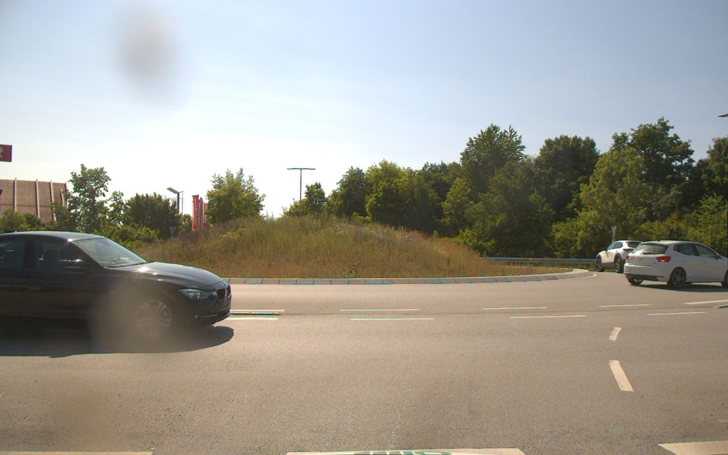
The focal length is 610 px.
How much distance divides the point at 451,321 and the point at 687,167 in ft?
196

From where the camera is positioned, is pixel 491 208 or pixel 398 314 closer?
pixel 398 314

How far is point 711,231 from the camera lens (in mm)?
43079

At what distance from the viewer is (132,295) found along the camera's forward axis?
27.1 feet

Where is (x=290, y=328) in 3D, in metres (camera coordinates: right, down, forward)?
(-1.22, 1.53, 9.37)

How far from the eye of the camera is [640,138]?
63.4m

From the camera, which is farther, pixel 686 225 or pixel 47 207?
pixel 47 207

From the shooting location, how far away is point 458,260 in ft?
83.7

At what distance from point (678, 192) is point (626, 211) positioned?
47.1ft

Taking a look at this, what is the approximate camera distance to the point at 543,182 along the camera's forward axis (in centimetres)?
6929

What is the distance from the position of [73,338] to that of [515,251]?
45.9m

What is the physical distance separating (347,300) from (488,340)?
5.24 metres

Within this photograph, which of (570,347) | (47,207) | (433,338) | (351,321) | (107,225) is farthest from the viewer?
(47,207)

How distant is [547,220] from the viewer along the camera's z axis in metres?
55.5

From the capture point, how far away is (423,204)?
6987cm

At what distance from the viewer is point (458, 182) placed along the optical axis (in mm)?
68013

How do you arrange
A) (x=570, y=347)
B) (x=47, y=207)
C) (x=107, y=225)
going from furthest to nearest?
(x=47, y=207) → (x=107, y=225) → (x=570, y=347)

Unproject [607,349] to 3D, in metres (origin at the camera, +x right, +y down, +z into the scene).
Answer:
(3.11, 1.57, 8.00)

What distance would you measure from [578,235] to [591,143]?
24837 millimetres

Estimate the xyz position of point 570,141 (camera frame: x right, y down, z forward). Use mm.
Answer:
(22429, -8733, 68491)

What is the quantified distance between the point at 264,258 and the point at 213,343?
17465 mm

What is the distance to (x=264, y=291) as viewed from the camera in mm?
15619
